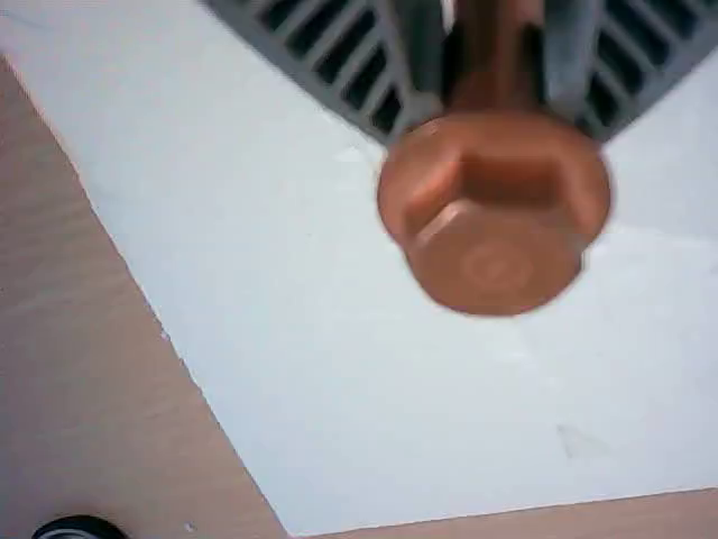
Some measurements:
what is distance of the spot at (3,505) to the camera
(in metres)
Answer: The camera is 0.227m from the spot at (3,505).
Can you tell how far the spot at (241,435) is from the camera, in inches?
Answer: Estimated at 10.4in.
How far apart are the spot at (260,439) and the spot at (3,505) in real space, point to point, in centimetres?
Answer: Straight line: 11.7cm.
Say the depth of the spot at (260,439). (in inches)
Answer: It's about 10.5in away.
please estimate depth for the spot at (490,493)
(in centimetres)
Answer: I'd estimate 28.2cm.
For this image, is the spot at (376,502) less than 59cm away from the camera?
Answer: Yes
